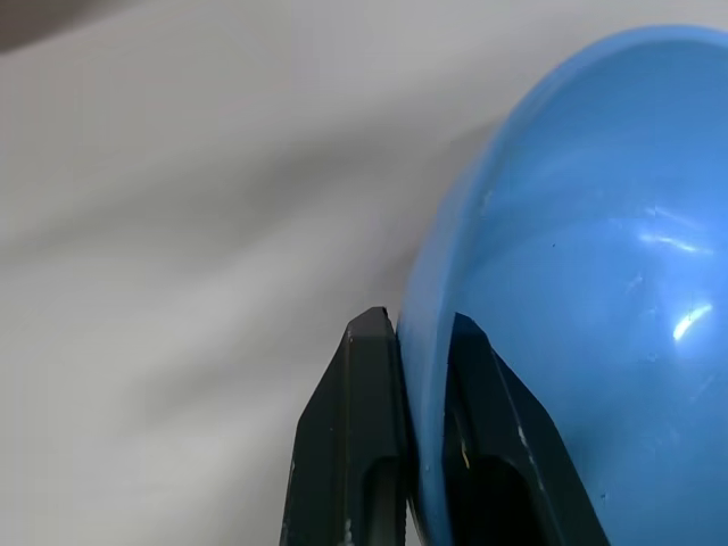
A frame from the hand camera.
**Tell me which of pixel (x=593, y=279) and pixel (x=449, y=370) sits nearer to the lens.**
pixel (x=449, y=370)

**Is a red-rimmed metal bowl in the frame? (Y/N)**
N

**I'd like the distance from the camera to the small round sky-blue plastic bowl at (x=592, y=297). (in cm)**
about 12.6 cm

